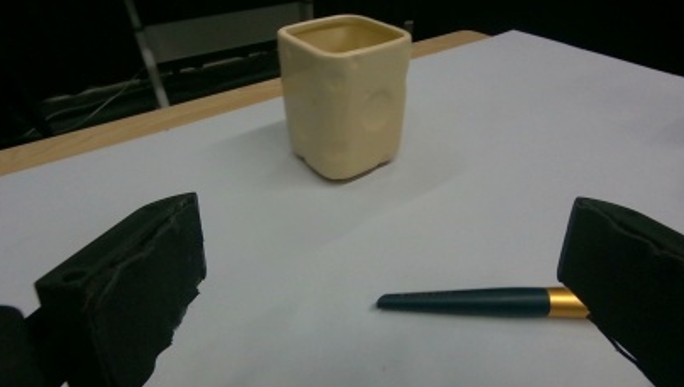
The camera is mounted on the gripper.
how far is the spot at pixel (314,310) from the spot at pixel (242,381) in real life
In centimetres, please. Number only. 5.5
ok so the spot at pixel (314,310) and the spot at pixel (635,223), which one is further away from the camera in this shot spot at pixel (314,310)
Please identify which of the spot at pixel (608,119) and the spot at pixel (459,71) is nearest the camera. spot at pixel (608,119)
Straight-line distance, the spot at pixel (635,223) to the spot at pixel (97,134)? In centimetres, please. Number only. 49.1
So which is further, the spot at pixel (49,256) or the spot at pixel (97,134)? spot at pixel (97,134)
